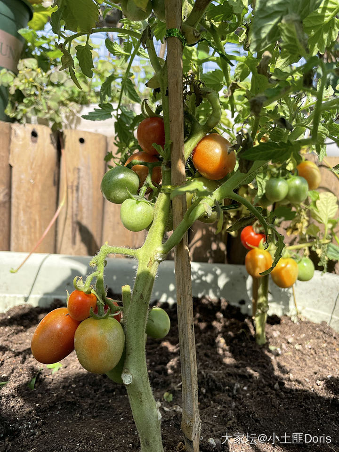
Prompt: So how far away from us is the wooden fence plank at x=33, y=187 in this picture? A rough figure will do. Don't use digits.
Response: Forty inches.

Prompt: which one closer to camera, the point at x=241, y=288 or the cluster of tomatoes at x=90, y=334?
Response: The cluster of tomatoes at x=90, y=334.

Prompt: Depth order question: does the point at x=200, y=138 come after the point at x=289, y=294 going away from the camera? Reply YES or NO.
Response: NO.

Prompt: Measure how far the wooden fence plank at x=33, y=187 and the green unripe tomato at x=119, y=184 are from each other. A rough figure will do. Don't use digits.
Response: Twenty-five inches.

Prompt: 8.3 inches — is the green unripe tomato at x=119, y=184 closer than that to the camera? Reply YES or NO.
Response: NO.

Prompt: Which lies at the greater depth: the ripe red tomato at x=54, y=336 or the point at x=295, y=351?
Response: The point at x=295, y=351.

